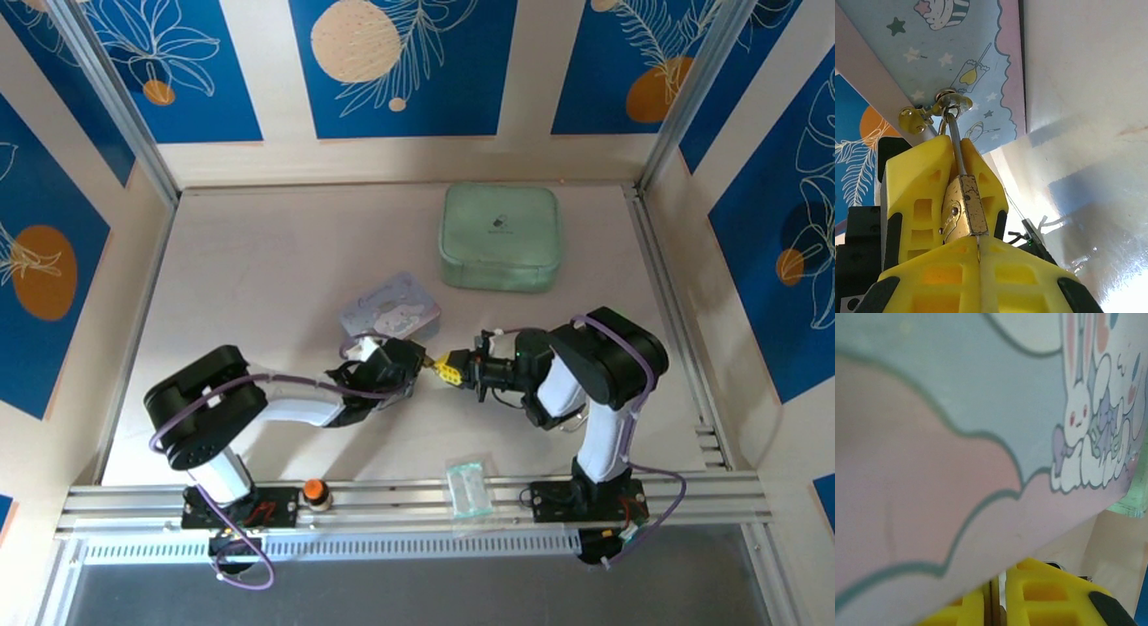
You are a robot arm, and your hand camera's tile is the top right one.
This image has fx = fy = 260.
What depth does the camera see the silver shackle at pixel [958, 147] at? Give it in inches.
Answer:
4.3 inches
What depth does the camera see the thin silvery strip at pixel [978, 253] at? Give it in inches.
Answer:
3.0 inches
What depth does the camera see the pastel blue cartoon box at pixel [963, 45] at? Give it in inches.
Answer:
4.5 inches
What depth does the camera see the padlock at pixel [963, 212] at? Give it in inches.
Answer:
3.7 inches
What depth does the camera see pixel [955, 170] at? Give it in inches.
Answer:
4.3 inches
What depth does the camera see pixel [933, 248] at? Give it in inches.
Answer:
4.5 inches
